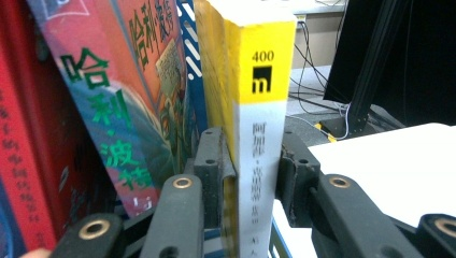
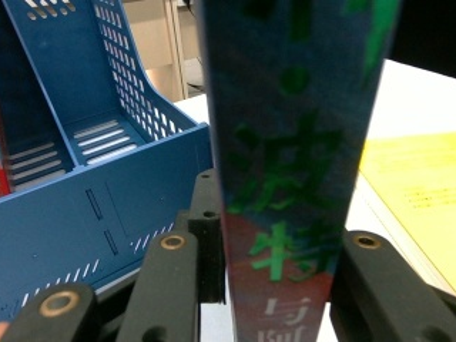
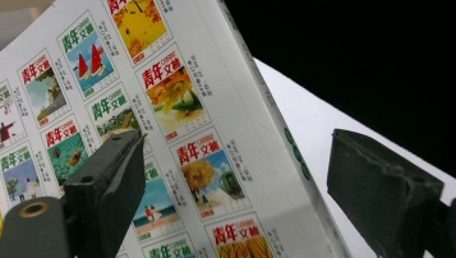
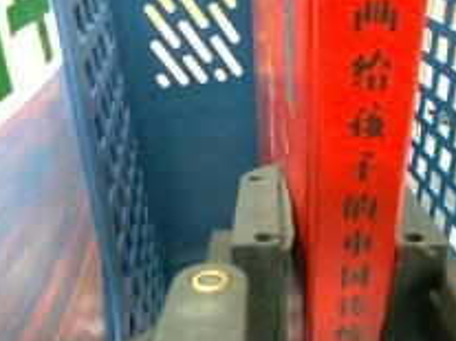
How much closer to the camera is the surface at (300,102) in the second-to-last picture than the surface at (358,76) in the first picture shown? 86.5 cm.
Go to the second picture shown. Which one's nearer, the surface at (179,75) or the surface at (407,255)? The surface at (407,255).
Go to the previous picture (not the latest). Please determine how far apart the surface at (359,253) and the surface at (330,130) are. 16.2 cm.
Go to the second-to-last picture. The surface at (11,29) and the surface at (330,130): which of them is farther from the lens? The surface at (11,29).
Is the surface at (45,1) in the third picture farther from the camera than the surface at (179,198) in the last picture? Yes.
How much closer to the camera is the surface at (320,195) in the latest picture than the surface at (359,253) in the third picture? 23.0 cm.
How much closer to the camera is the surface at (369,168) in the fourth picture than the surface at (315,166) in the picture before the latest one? 27.9 cm.
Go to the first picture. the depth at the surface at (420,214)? 26.4 cm.
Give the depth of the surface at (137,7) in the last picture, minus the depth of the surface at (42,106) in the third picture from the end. -11.9 cm.
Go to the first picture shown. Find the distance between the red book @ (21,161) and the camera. 7.8 cm.
